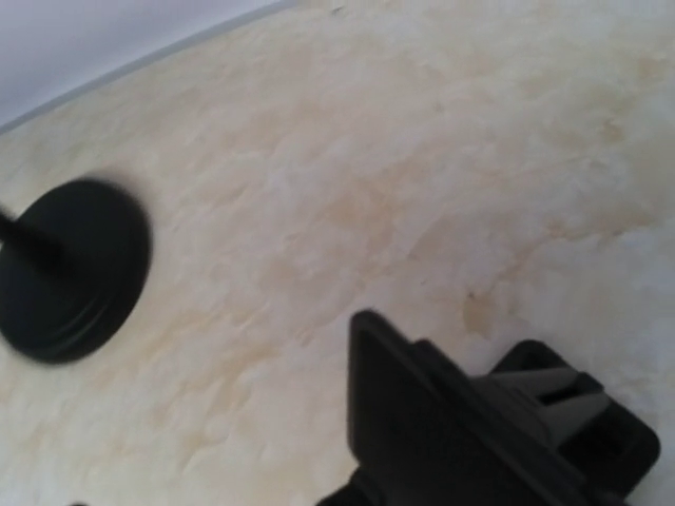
Compare the depth of the surface at x=635, y=455 and the surface at x=351, y=469. Which is farther? Use a full sentence. -> Of the pair the surface at x=635, y=455 and the surface at x=351, y=469, the one farther out is the surface at x=351, y=469.
Depth reading at the surface at x=485, y=264 in m? Use a full sentence. -> The z-distance from the camera to the surface at x=485, y=264 is 0.233 m.
What's the camera depth reading for the surface at x=190, y=408 in m? Tell me briefly. -> The camera depth at the surface at x=190, y=408 is 0.243 m.
So how far away from us is the surface at x=173, y=64 in this picture in m? Use a full sentence. -> The distance from the camera to the surface at x=173, y=64 is 0.352 m.
Measure the surface at x=485, y=264 to the surface at x=136, y=198, straight line. Give it in m. Use a full sentence. -> Taking depth into account, the surface at x=485, y=264 and the surface at x=136, y=198 are 0.202 m apart.
